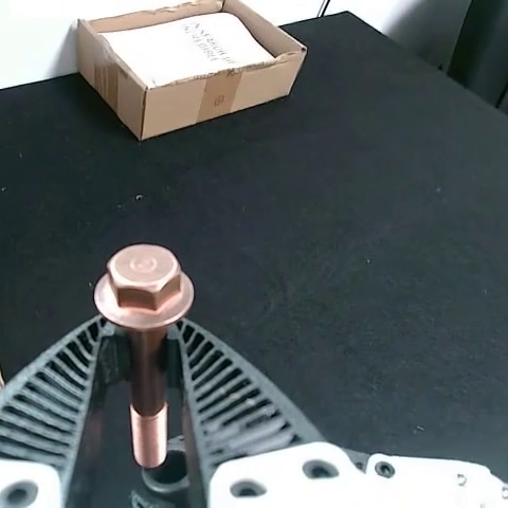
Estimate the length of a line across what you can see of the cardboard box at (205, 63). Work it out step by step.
Actual span ≈ 21.0 cm
Endpoints: (89, 83), (304, 47)
Span in the image = √((304 − 89)² + (83 − 47)²) = 218 px
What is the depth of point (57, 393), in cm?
9.4
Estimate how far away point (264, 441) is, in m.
0.081
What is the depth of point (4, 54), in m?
0.411
